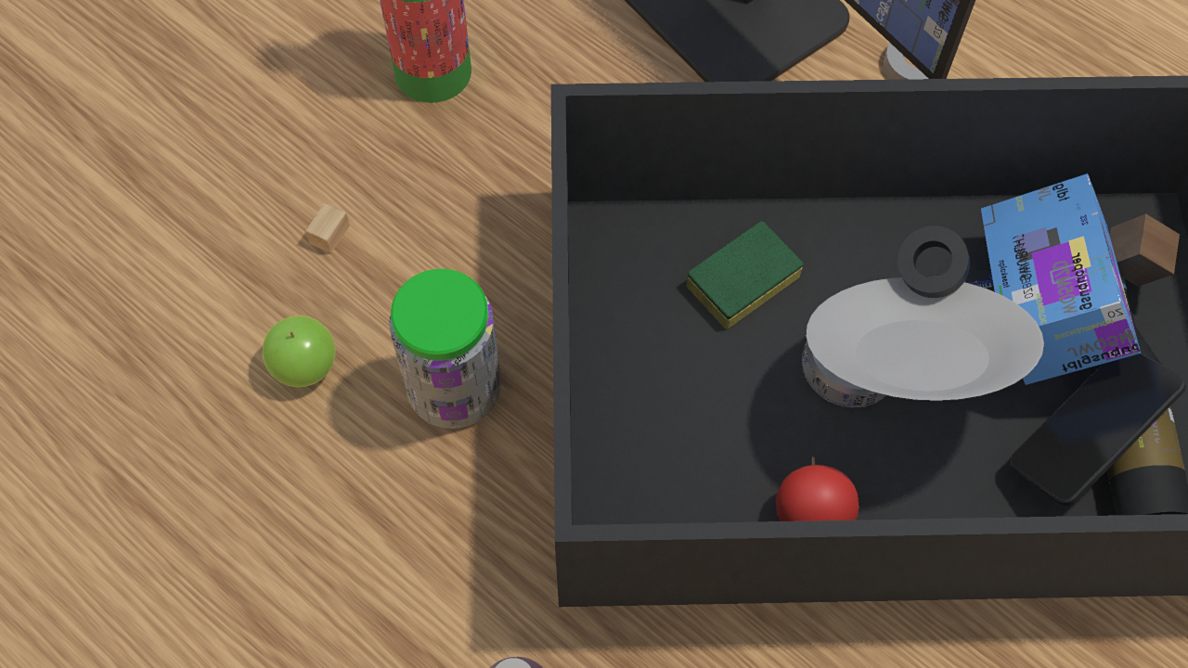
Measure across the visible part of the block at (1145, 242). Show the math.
True size ≈ 5.7 cm
Edge pixels: (1137, 217), (1158, 280)
Size in the image = √((1158 - 1137)² + (280 - 217)²) = 66 px
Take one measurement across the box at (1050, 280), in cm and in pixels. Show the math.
True size ≈ 9.4 cm
Edge pixels: (1000, 294), (1116, 263)
Size in the image = √((1116 - 1000)² + (294 - 263)²) = 120 px
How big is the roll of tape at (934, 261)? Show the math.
True size ≈ 6.1 cm
Edge pixels: (918, 229), (950, 293)
Size in the image = √((950 - 918)² + (293 - 229)²) = 72 px
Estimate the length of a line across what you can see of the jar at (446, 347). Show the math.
True size ≈ 7.9 cm
Edge pixels: (396, 354), (496, 342)
Size in the image = √((496 - 396)² + (354 - 342)²) = 101 px
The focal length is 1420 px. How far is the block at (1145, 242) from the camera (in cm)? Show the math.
Depth = focal length × true size / size in the image = 1420 × 5.7 / 66 = 122.6 cm
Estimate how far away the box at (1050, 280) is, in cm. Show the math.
Depth = focal length × true size / size in the image = 1420 × 9.4 / 120 = 111.2 cm
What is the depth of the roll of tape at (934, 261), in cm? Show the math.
Depth = focal length × true size / size in the image = 1420 × 6.1 / 72 = 120.3 cm
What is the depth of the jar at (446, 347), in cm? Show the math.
Depth = focal length × true size / size in the image = 1420 × 7.9 / 101 = 111.1 cm
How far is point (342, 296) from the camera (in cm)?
129.6
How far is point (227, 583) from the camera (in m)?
1.176
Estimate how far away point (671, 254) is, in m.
1.314
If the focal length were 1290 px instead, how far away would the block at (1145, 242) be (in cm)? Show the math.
Depth = focal length × true size / size in the image = 1290 × 5.7 / 66 = 111.4 cm
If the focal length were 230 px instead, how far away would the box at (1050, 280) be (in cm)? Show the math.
Depth = focal length × true size / size in the image = 230 × 9.4 / 120 = 18.0 cm
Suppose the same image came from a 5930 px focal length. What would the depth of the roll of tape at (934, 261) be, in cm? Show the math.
Depth = focal length × true size / size in the image = 5930 × 6.1 / 72 = 502.4 cm
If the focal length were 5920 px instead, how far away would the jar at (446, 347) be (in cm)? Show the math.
Depth = focal length × true size / size in the image = 5920 × 7.9 / 101 = 463.0 cm
